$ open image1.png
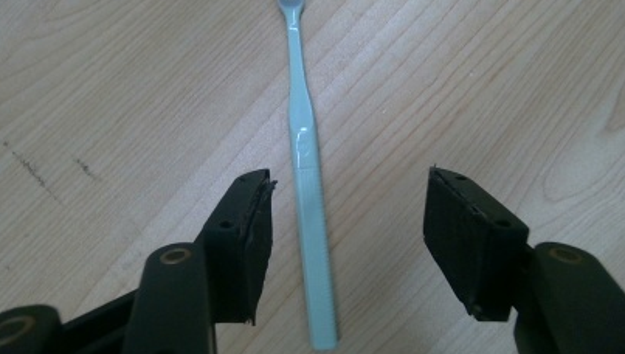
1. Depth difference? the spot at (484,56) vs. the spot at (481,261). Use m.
0.082
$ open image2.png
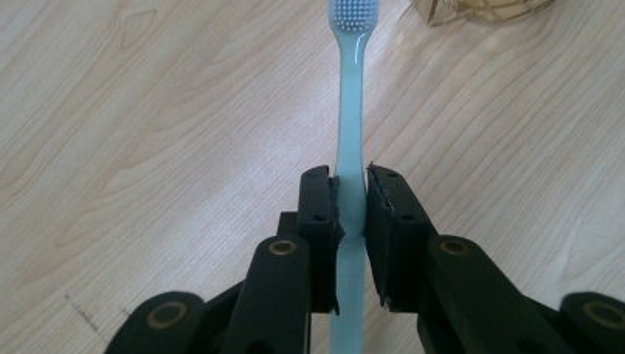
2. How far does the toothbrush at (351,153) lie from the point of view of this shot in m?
0.101
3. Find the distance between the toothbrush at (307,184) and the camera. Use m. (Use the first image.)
0.153
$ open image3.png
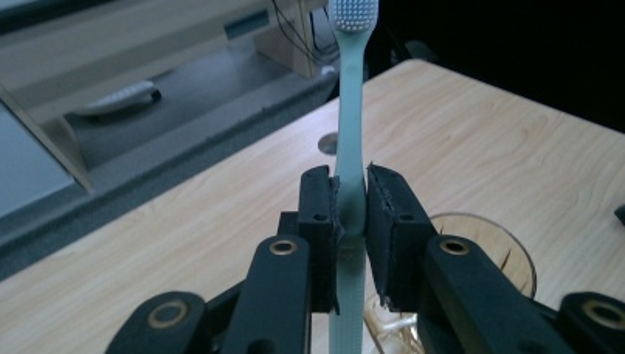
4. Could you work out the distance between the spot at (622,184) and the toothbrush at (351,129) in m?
0.397
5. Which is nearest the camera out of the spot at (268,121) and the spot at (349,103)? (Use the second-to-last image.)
spot at (349,103)
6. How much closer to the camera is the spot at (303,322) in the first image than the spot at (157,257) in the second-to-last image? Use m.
0.040
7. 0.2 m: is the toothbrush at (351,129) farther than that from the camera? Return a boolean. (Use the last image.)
False
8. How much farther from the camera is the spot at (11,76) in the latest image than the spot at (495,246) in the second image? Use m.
0.867
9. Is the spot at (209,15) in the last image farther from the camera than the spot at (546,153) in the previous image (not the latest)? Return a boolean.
True
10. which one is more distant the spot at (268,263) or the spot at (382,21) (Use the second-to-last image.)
spot at (382,21)
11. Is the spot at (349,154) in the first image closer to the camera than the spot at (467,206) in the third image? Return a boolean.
True
